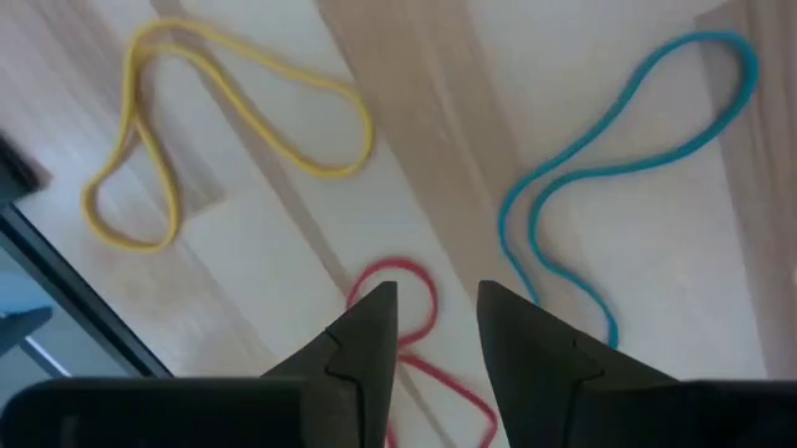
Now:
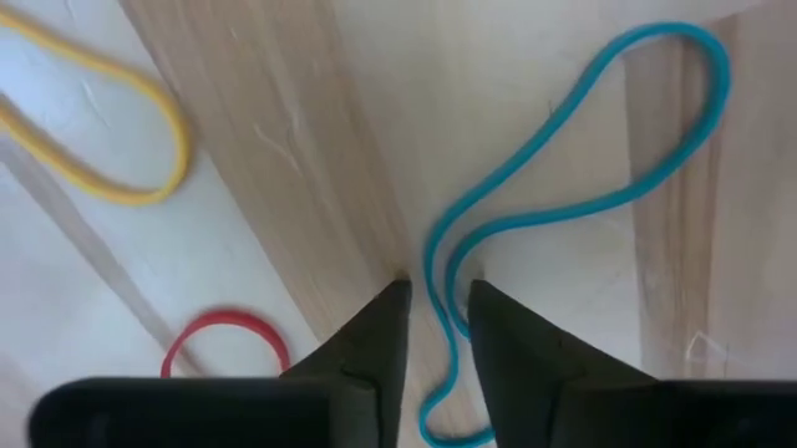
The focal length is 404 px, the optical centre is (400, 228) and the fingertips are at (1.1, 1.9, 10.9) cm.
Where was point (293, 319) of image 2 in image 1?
[442, 264]
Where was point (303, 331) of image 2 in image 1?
[448, 272]
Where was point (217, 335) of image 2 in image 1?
[385, 278]
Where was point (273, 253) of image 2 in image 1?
[429, 211]
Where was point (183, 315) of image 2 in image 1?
[361, 263]
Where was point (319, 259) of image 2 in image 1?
[463, 212]
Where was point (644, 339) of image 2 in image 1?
[747, 263]
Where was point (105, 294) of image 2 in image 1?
[304, 250]
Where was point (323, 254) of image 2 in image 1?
[465, 207]
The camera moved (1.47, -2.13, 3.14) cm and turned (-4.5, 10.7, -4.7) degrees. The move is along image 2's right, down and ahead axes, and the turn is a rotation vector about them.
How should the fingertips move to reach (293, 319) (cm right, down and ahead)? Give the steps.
In image 1: (442, 264)
Lens distortion: small
Without the rotation = (442, 264) rotated by (4.5, -10.7, 4.7) degrees = (365, 232)
Parallax in y = 232 - 319 = -87 px
Pixels from centre = 232 - 228 = 4 px
Depth = (focal length * move down - pixels from centre * move ahead) / parallax = (404 * (-2.13) - 4 * 3.14) / (-87) = (-860.52 - 12.56) / (-87) = -873.08 / (-87) = 10.0 cm
Right of the camera = (x - centre x) * depth / focal length = (293 - 400) * 10.0 / 404 = -2.6 cm
Down from the camera = (y - centre y) * depth / focal length = (319 - 228) * 10.0 / 404 = 2.3 cm
From the fingertips = (right, down, depth) - fingertips = (-2.6, 2.3, 10.0) - (1.1, 1.9, 10.9) = (-3.7, 0.4, -0.9) cm
Would closing now pinch that exact spot? maybe
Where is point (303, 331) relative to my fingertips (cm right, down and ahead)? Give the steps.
In image 1: (448, 272)
Lens distortion: small
Without the rotation = (448, 272) rotated by (4.5, -10.7, 4.7) degrees = (370, 241)
Parallax in y = 241 - 331 = -90 px
Pixels from centre = 241 - 228 = 13 px
Depth = (focal length * move down - pixels from centre * move ahead) / parallax = (404 * (-2.13) - 13 * 3.14) / (-90) = (-860.52 - 40.82) / (-90) = -901.34 / (-90) = 10.0 cm
Right of the camera = (x - centre x) * depth / focal length = (303 - 400) * 10.0 / 404 = -2.4 cm
Down from the camera = (y - centre y) * depth / focal length = (331 - 228) * 10.0 / 404 = 2.5 cm
From the fingertips = (right, down, depth) - fingertips = (-2.4, 2.5, 10.0) - (1.1, 1.9, 10.9) = (-3.5, 0.6, -0.9) cm
Would closing now pinch that exact spot? maybe
